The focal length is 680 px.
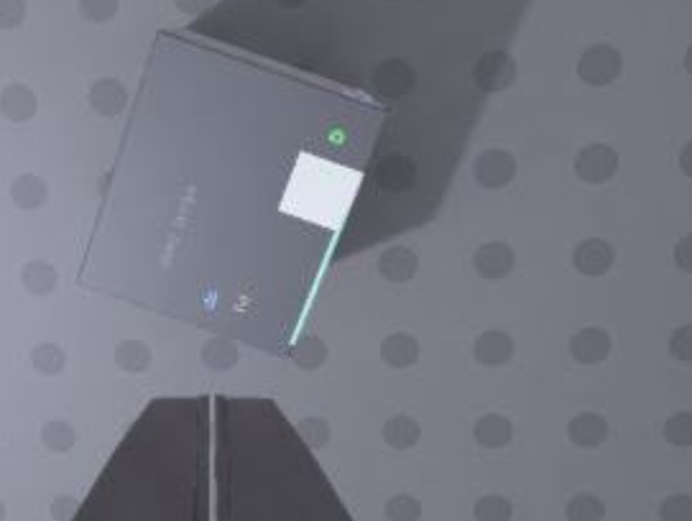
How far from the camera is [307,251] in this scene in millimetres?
216

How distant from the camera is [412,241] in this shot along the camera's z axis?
11.45 inches

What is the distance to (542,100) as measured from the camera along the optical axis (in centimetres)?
27.8

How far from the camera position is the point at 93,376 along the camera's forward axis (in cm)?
29.5

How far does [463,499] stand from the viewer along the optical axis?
0.333 m

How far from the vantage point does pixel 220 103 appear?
0.648ft

